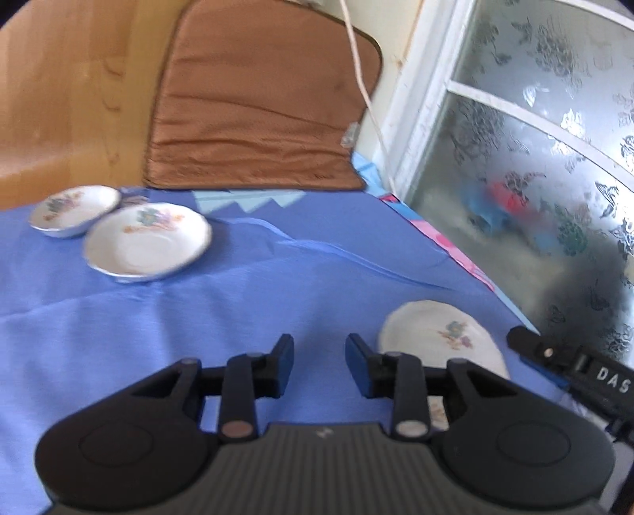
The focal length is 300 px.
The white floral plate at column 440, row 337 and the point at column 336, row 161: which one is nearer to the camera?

the white floral plate at column 440, row 337

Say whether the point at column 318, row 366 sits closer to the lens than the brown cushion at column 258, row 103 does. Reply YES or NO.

YES

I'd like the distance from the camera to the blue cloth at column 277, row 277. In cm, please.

24.3 centimeters

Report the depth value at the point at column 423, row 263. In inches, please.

12.9 inches

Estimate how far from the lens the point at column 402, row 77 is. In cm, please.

49.5 centimeters

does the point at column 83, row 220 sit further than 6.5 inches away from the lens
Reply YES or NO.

YES

